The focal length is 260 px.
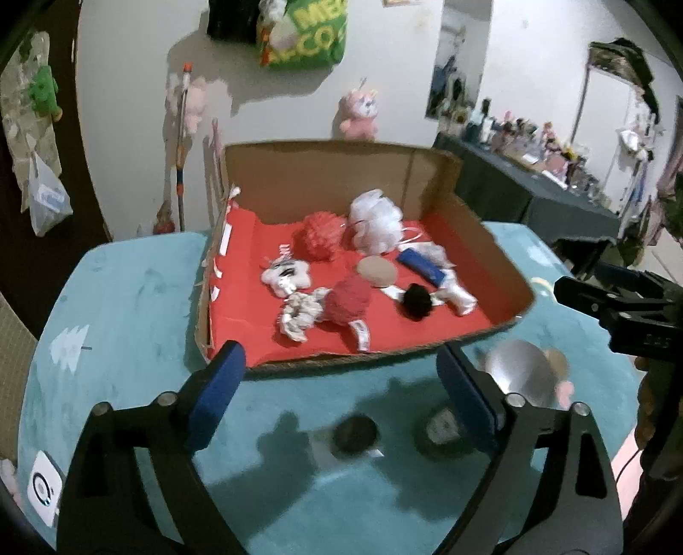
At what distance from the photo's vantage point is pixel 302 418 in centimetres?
20.7

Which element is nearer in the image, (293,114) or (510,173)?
(510,173)

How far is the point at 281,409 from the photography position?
0.211m

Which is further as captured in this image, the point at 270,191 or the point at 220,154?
the point at 220,154

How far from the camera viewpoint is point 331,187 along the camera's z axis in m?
0.389

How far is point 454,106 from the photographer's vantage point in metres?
1.037

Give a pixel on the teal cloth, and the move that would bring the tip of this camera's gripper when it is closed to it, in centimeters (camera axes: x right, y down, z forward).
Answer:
(128,308), offset (-27.6, 1.2, 13.2)

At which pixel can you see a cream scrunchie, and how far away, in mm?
(299, 316), 248 mm

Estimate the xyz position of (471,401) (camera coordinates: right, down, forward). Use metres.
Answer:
(0.043, 0.042, 0.072)

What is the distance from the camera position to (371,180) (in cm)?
39.4

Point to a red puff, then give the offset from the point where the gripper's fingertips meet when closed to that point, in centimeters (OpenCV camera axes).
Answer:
[320, 235], offset (-2.2, -8.0, 18.9)

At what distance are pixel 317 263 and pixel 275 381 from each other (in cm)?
16.9

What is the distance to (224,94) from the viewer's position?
840mm

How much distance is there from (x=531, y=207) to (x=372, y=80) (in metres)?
0.827

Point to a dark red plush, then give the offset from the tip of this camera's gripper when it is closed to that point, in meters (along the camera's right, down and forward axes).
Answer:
[348,301], offset (0.010, -0.006, 0.134)

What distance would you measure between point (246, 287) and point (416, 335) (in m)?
0.200

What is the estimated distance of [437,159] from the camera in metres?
0.382

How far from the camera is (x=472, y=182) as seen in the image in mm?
951

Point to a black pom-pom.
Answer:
(416,301)

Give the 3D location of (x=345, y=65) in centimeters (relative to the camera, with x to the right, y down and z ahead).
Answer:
(2.4, -86.7, 85.8)

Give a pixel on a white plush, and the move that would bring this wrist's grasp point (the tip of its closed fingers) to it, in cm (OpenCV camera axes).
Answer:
(286, 273), offset (-6.4, -3.3, 18.5)

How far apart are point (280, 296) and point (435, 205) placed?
32.0 centimetres

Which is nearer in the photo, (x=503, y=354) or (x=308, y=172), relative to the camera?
(x=503, y=354)
